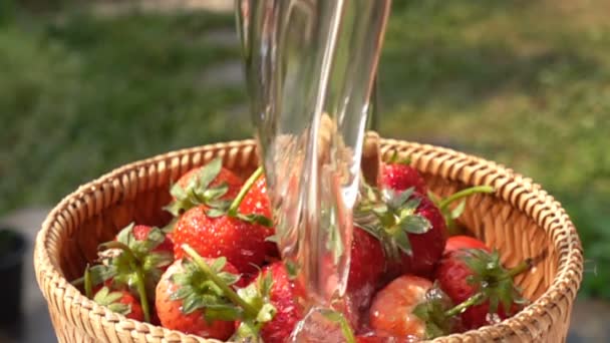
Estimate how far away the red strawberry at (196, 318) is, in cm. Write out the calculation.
Opposite edges: (160, 322), (235, 322)
Actual size: about 2.3 cm
Size in the image = 235 - 160 = 75 px
Focal length: about 2260 px
Distance from the camera = focal length * actual size / size in the image = 2260 * 2.3 / 75 = 69.3 cm
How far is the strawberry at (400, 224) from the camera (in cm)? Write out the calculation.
Opposite edges: (355, 223), (445, 223)
Actual size: about 2.9 cm
Size in the image = 445 - 355 = 90 px
Distance from the camera = focal length * actual size / size in the image = 2260 * 2.9 / 90 = 72.8 cm
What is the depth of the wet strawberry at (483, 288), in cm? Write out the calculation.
Opposite edges: (438, 267), (530, 267)
Actual size: about 3.0 cm
Size in the image = 530 - 438 = 92 px
Distance from the camera = focal length * actual size / size in the image = 2260 * 3.0 / 92 = 73.7 cm
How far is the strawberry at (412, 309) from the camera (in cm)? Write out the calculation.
Opposite edges: (369, 318), (456, 318)
Actual size: about 2.7 cm
Size in the image = 456 - 369 = 87 px
Distance from the camera = focal length * actual size / size in the image = 2260 * 2.7 / 87 = 70.1 cm
